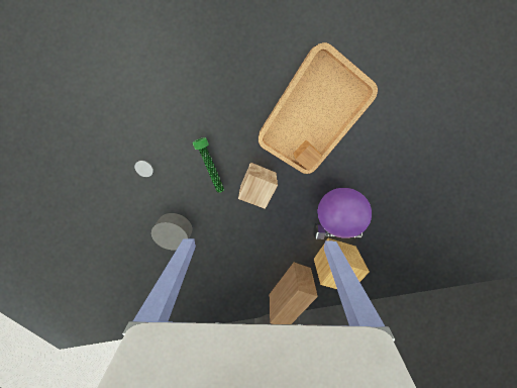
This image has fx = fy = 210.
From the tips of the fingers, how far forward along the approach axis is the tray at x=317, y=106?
Around 0.112 m.
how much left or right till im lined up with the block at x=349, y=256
Right: 0.119 m.
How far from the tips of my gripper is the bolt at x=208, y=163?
Around 0.120 m.
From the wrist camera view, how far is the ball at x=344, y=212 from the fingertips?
Around 0.109 m.
